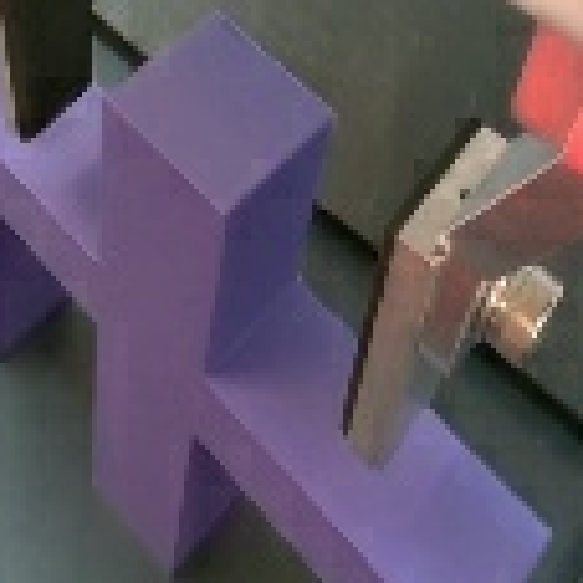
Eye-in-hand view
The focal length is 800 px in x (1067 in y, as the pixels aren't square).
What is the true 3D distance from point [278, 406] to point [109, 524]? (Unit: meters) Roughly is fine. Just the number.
0.08
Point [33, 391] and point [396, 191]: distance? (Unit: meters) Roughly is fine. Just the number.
0.13
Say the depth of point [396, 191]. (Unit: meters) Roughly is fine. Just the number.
0.27
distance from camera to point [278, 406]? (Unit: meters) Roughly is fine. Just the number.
0.16
